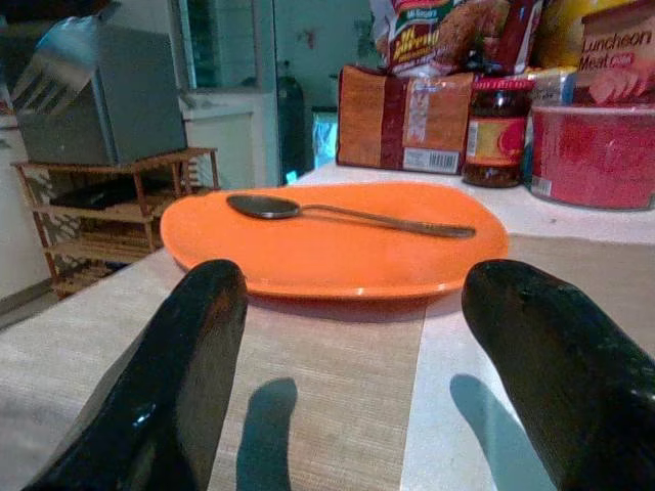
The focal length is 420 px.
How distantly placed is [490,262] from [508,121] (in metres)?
0.37

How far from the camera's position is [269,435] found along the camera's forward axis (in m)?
0.13

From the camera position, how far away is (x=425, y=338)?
18.0 centimetres

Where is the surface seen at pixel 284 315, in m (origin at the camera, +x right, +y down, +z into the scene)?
(-0.020, 0.035, 0.197)

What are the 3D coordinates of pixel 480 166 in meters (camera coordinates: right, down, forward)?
(0.163, -0.080, 0.439)

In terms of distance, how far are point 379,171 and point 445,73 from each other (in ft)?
0.45

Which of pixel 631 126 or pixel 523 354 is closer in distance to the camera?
pixel 523 354

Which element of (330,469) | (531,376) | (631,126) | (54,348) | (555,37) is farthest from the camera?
(555,37)

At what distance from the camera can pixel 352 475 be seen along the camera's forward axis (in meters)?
0.12

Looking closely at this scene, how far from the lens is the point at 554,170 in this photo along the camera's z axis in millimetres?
380

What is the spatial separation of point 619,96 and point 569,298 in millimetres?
357

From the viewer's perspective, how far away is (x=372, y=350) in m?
0.17

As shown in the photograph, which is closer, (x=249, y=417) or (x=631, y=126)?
(x=249, y=417)

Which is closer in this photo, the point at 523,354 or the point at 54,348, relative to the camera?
the point at 523,354

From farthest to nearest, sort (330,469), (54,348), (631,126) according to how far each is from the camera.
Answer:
(631,126)
(54,348)
(330,469)

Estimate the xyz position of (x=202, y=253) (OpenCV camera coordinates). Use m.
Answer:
(-0.074, 0.007, 0.247)

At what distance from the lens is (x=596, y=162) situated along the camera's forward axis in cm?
35.0

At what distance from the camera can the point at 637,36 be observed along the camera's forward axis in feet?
1.07

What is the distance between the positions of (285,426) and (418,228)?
0.18 meters

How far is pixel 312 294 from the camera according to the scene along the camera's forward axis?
0.18 metres

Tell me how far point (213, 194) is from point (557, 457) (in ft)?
1.02

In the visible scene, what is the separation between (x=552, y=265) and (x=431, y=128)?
0.928ft

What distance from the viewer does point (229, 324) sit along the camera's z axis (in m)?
0.09
